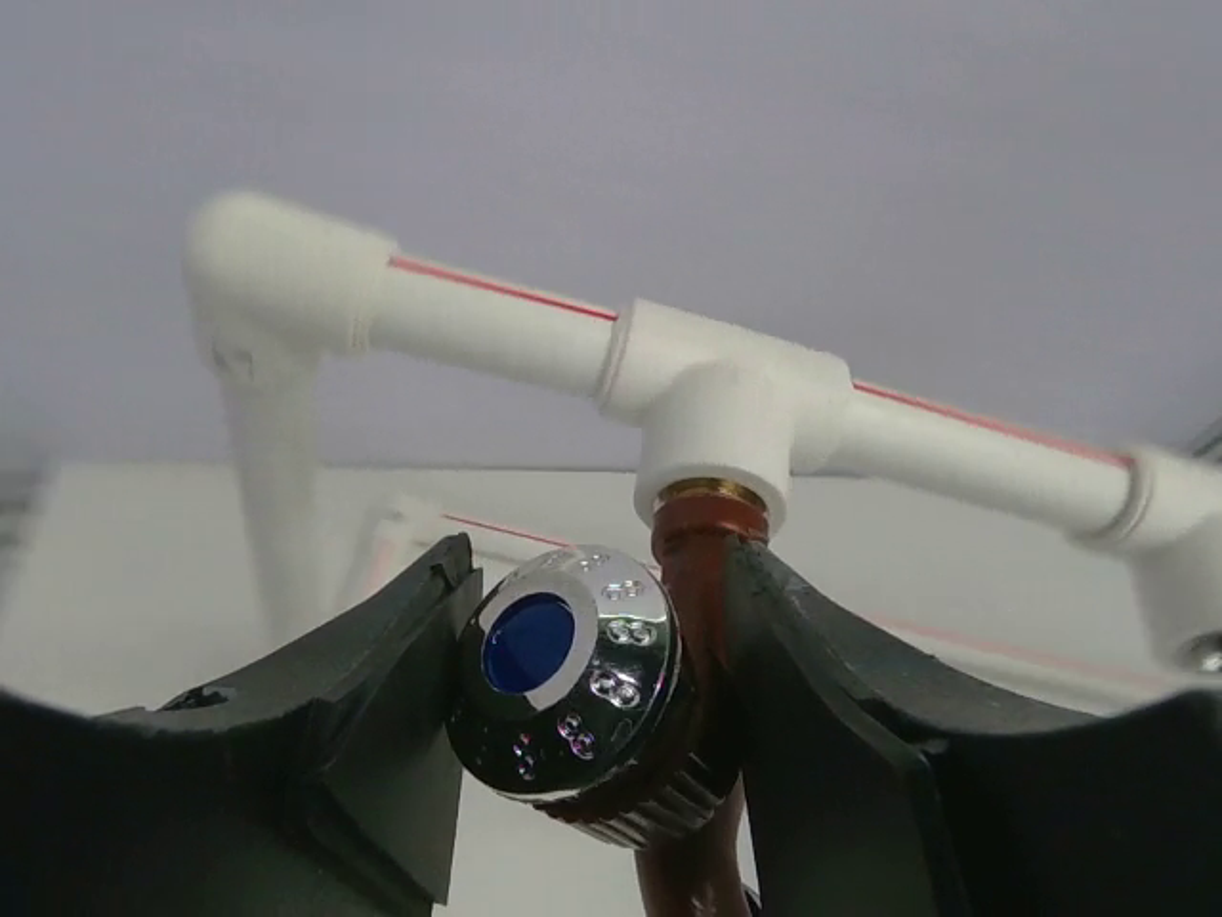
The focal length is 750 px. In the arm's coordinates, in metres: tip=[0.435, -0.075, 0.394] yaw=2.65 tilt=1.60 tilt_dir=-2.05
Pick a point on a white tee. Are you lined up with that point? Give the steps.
White tee: pixel (737, 409)
Where the gripper would land if lowered straight down: below the picture
Offset right in the picture ≈ 0.028 m
Offset up in the picture ≈ 0.040 m
Picture right, in the arm's axes = (cos(yaw), sin(yaw)) = (cos(2.65), sin(2.65)) = (-0.882, 0.472)
Picture up, in the arm's axes = (-sin(yaw), cos(yaw)) = (-0.472, -0.882)
Move = offset right * picture right + offset up * picture up = 0.028 * (-0.882, 0.472) + 0.040 * (-0.472, -0.882) = (-0.044, -0.022) m
New position = tip + move = (0.435, -0.075) + (-0.044, -0.022) = (0.391, -0.097) m
Length of the move = sqrt((-0.044)^2 + (-0.022)^2) = 0.049 m
Lined up (within 0.02 m)? 0.049 >= 0.02, so no
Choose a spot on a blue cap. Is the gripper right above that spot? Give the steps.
Blue cap: pixel (566, 692)
Where the gripper would land if lowered straight down: below the picture
Offset right in the picture ≈ -0.012 m
Offset up in the picture ≈ -0.043 m (measured parallel to the ground, though from here the point appears above the landing spot)
Picture right, in the arm's axes = (cos(yaw), sin(yaw)) = (cos(2.65), sin(2.65)) = (-0.882, 0.472)
Picture up, in the arm's axes = (-sin(yaw), cos(yaw)) = (-0.472, -0.882)
Move = offset right * picture right + offset up * picture up = -0.012 * (-0.882, 0.472) + (-0.043) * (-0.472, -0.882) = (0.031, 0.032) m
New position = tip + move = (0.435, -0.075) + (0.031, 0.032) = (0.466, -0.043) m
Length of the move = sqrt(0.031^2 + 0.032^2) = 0.045 m
Lined up (within 0.02 m)? 0.045 >= 0.02, so no
